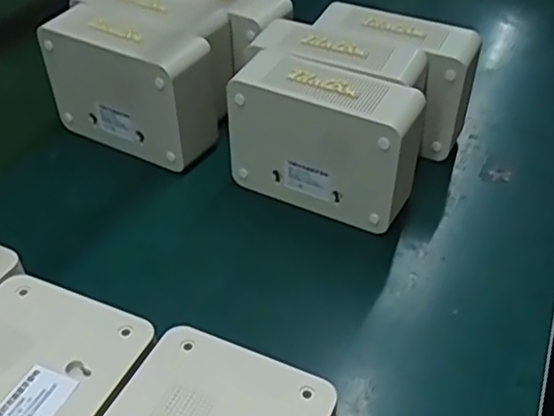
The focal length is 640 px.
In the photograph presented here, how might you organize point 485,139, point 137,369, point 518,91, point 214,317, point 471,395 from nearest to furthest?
point 137,369 < point 471,395 < point 214,317 < point 485,139 < point 518,91

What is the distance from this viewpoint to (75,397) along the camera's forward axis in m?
0.328

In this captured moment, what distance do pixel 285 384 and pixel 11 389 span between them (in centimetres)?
14.0

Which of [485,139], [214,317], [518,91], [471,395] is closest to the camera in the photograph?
[471,395]

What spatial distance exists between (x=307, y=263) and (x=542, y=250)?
183 millimetres

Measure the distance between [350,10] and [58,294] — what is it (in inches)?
13.41

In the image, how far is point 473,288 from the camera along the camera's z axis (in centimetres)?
45.3

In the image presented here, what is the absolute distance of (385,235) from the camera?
0.491 metres

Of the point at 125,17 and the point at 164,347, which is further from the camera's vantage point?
the point at 125,17

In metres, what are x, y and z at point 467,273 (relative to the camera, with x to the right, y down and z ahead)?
(0.139, 0.048, 0.463)

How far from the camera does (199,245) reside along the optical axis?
1.660 ft

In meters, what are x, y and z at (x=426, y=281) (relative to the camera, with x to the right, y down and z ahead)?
(0.108, 0.053, 0.459)

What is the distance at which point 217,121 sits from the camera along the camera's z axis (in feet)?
1.864

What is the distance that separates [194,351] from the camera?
34.7 centimetres

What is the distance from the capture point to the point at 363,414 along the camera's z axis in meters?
0.381

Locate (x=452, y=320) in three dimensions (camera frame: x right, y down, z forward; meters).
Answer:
(0.120, 0.077, 0.434)

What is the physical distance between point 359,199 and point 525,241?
13.7 cm

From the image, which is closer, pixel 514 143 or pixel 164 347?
pixel 164 347

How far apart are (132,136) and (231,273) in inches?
6.19

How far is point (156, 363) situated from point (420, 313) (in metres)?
0.187

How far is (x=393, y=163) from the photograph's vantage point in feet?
1.474

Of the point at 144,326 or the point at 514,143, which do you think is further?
the point at 514,143

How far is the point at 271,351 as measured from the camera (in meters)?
0.432
